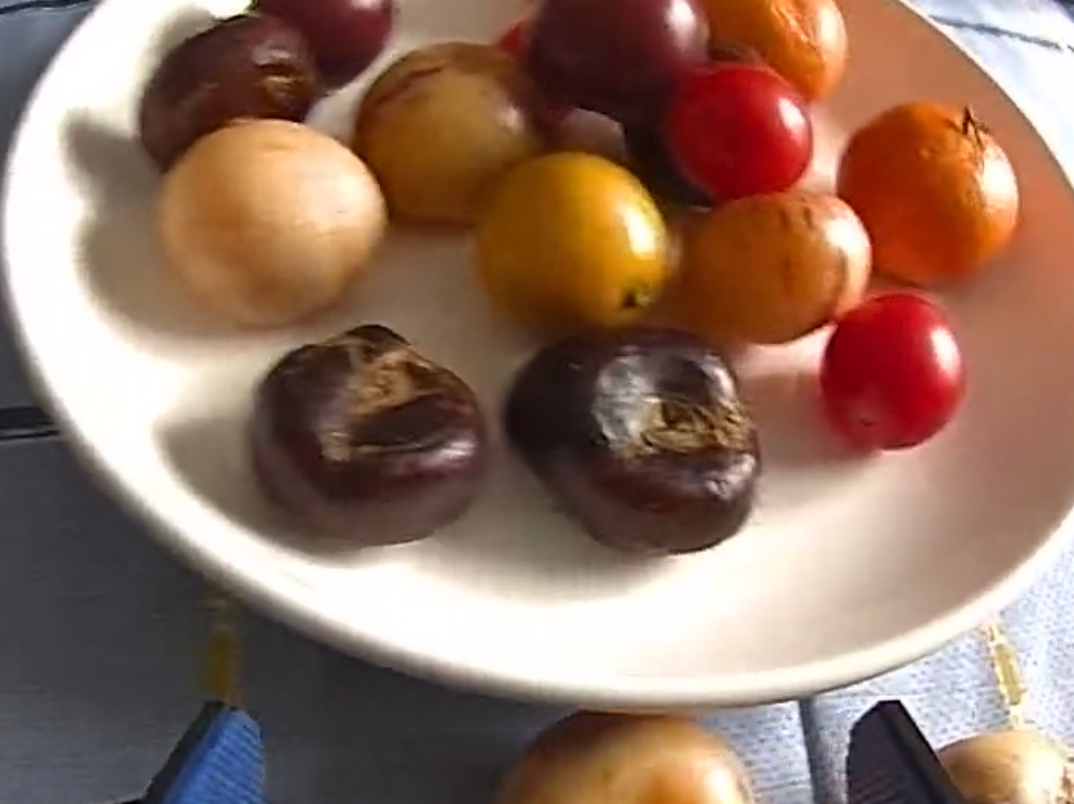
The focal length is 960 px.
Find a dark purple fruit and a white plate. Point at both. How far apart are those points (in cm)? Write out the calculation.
Dark purple fruit: pixel (629, 422), depth ≈ 16.4 cm
White plate: pixel (854, 567), depth ≈ 17.4 cm
Gap in the image plane ≈ 5.1 cm
Depth gap = 17.4 − 16.4 = 1.0 cm
Total distance = √(gap in the image plane² + depth gap²) = √(5.1² + 1.0²) = 5.2 cm
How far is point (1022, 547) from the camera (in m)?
0.158
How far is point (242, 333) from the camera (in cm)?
18.5
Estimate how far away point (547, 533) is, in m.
0.171
